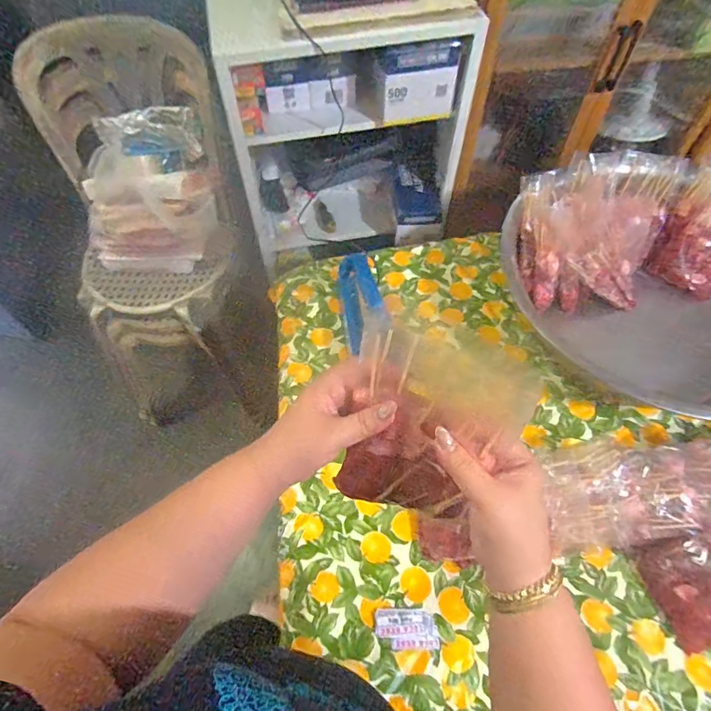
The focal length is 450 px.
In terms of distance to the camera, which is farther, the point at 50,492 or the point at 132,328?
the point at 50,492

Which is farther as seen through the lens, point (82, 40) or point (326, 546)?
point (82, 40)

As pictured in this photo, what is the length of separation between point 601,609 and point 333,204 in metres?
1.027

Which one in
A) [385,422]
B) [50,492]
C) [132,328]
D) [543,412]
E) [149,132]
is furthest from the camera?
[50,492]

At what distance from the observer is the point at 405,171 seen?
112.9cm

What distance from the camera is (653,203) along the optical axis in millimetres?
947

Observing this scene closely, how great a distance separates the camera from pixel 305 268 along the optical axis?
3.225ft

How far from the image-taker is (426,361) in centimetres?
88.0

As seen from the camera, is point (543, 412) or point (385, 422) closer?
point (385, 422)

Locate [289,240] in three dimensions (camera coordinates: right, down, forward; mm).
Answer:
(-176, -307, 1187)

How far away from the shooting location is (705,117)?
1.007 meters

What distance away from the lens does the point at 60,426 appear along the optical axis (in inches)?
57.72

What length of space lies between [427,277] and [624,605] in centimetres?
66.9

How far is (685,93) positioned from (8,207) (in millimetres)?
2282

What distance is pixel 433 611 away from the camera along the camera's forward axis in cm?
65.1

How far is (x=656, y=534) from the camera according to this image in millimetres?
664

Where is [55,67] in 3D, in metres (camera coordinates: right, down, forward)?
(-0.656, -0.629, 0.973)

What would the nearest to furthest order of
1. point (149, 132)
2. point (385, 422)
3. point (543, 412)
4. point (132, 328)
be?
point (385, 422)
point (543, 412)
point (149, 132)
point (132, 328)

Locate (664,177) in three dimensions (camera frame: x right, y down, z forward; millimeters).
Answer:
(644, -371, 926)

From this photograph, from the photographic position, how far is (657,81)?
38.38 inches

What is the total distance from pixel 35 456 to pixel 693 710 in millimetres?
1720

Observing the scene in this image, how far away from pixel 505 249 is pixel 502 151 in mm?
411

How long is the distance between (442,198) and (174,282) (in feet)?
2.281
